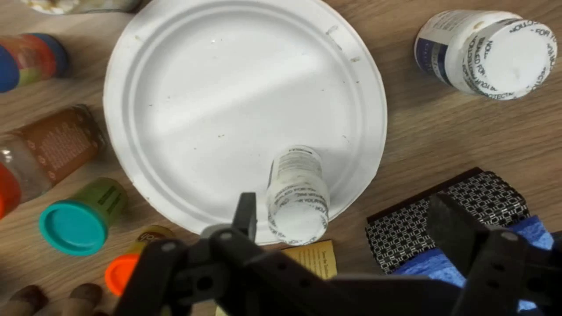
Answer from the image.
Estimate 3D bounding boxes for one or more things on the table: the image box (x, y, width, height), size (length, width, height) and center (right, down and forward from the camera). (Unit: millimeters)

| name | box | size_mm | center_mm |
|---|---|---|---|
| teal lid container | [39, 178, 89, 78] | [50, 49, 54] | [-165, 47, 281] |

